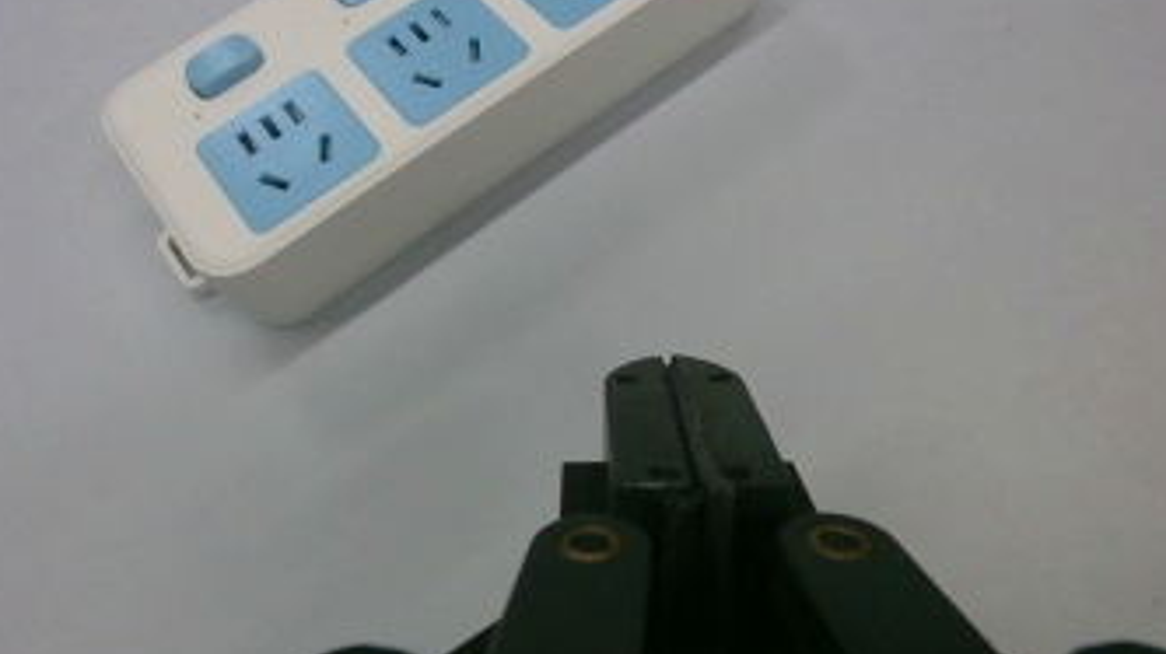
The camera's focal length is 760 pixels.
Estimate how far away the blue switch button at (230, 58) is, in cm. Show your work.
Actual size ≈ 1.8 cm
Edge pixels: (190, 85), (254, 43)
Size in the image = sqrt((254 - 190)^2 + (85 - 43)^2) = 77 px
Depth = focal length * actual size / size in the image = 760 * 1.8 / 77 = 17.8 cm
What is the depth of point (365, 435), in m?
0.179
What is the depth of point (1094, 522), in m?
0.159
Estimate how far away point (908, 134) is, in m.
0.201
